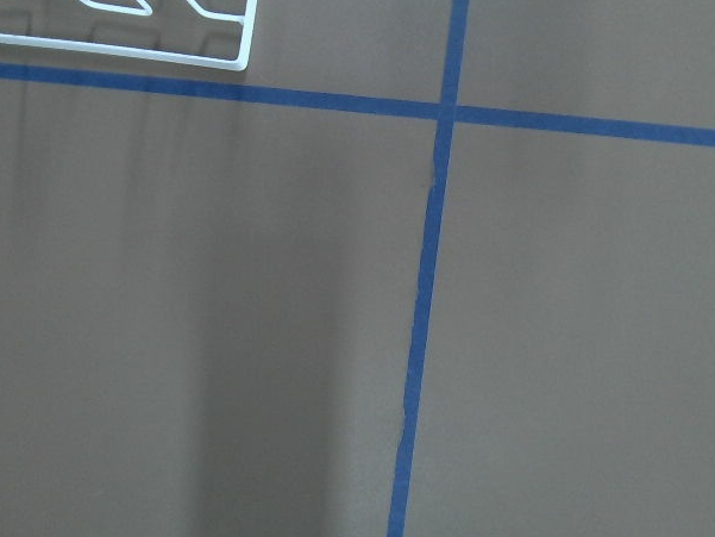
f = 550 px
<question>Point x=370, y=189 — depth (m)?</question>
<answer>about 0.331 m</answer>
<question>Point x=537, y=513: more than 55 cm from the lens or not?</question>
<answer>no</answer>
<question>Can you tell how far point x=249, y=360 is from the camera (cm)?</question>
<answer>about 34.2 cm</answer>
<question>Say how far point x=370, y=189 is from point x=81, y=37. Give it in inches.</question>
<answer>about 8.0 in</answer>
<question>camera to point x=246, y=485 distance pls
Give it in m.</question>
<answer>about 0.345 m</answer>
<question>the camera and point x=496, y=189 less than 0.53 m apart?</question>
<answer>yes</answer>
